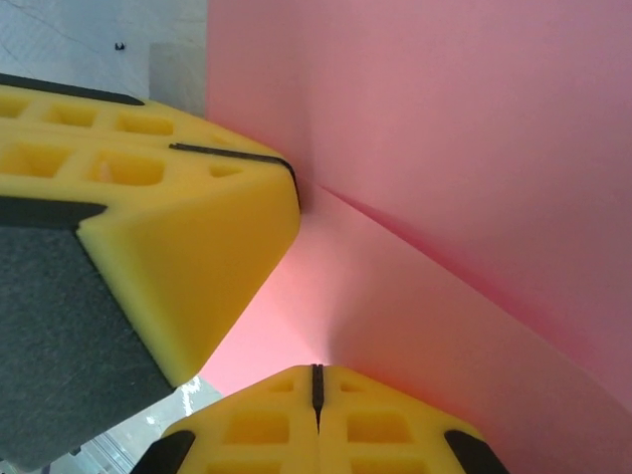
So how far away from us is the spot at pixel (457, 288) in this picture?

Approximately 7.1 centimeters.

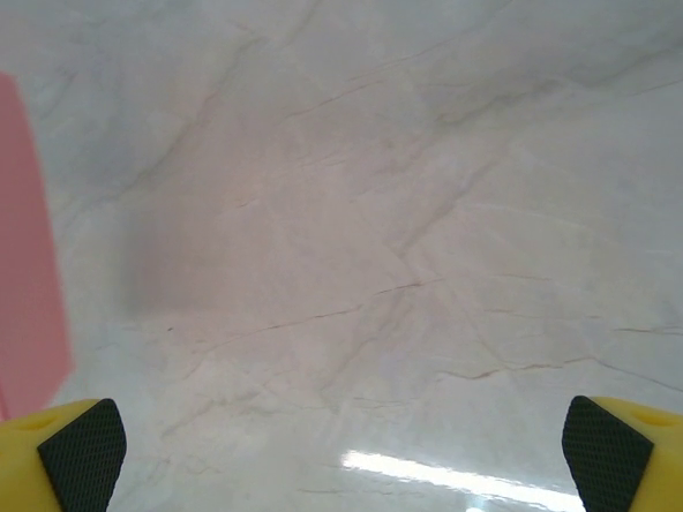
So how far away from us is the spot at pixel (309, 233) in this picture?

Approximately 26.6 centimeters.

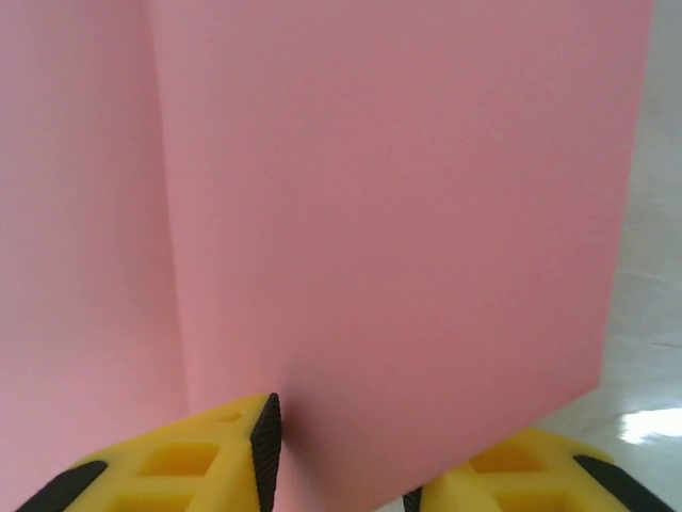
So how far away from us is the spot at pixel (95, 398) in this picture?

Approximately 11.8 centimeters.

